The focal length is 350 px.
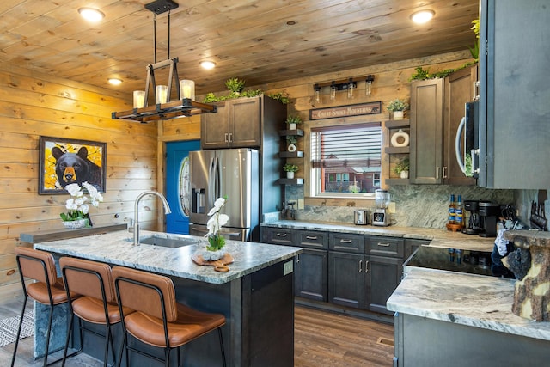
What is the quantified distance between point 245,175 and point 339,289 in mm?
1592

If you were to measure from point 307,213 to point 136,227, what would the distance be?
7.59 ft

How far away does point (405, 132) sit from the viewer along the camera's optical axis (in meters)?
3.75

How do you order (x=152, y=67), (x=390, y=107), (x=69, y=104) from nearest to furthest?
(x=152, y=67)
(x=390, y=107)
(x=69, y=104)

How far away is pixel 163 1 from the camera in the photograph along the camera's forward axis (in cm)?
253

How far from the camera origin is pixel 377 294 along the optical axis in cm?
344

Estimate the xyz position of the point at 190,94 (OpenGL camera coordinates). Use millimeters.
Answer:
(-583, 616, -2443)

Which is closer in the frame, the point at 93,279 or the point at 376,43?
the point at 93,279

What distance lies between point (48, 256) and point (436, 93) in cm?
344

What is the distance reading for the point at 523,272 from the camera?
1.24m

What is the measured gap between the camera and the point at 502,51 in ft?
4.07

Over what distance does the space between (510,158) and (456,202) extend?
98.4 inches

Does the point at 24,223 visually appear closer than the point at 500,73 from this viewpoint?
No

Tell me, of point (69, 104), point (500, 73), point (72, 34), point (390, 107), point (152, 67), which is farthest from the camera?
point (69, 104)

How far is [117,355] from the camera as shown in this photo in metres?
2.54

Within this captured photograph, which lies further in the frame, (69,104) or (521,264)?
(69,104)

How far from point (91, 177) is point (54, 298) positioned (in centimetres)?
273

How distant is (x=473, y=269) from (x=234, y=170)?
2.72 metres

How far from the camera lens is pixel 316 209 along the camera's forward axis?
441 cm

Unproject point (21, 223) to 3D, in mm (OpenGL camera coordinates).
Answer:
(-2932, -466, -4094)

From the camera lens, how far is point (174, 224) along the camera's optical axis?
18.3ft

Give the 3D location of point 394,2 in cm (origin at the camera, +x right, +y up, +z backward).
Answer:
(87, 131, -256)

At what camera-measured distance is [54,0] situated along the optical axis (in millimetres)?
2574
